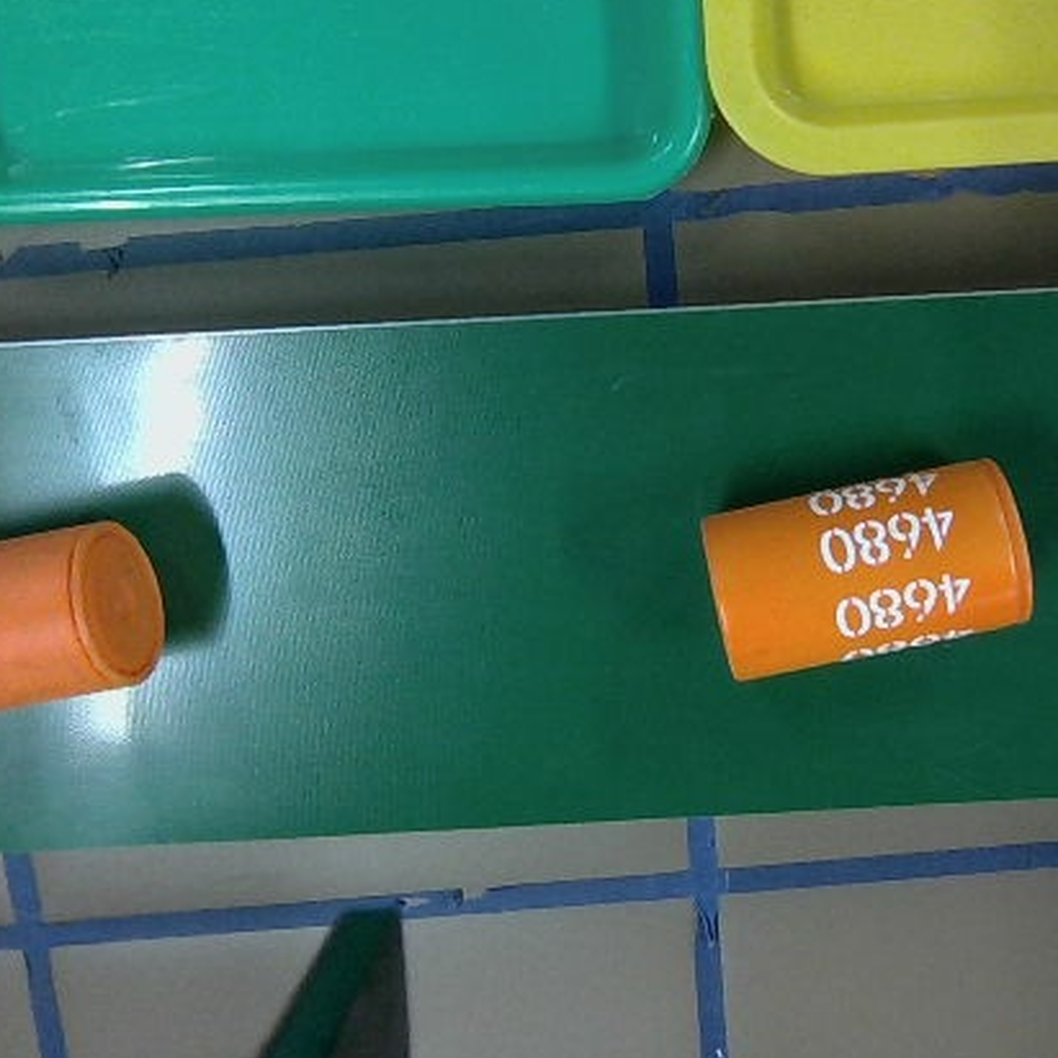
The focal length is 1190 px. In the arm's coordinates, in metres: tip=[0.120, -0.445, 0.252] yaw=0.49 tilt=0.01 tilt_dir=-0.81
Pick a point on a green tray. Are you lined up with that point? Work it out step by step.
Green tray: at (104, 47)
Going straight down, the gripper lands at: (714, 633)
Gap right in the image ~ -0.190 m
Gap up in the image ~ 0.183 m
Image right, in the arm's axes = (cos(yaw), sin(yaw)) = (cos(0.49), sin(0.49)) = (0.882, 0.471)
Image up, in the arm's axes = (-sin(yaw), cos(yaw)) = (-0.471, 0.882)
Move = gap right * image right + gap up * image up = -0.190 * (0.882, 0.471) + 0.183 * (-0.471, 0.882) = (-0.254, 0.072) m
New position = tip + move = (0.120, -0.445) + (-0.254, 0.072) = (-0.134, -0.373) m
Distance to move = sqrt((-0.254)**2 + 0.072**2) = 0.264 m
Lined up (within 0.02 m)? 0.264 >= 0.02, so no
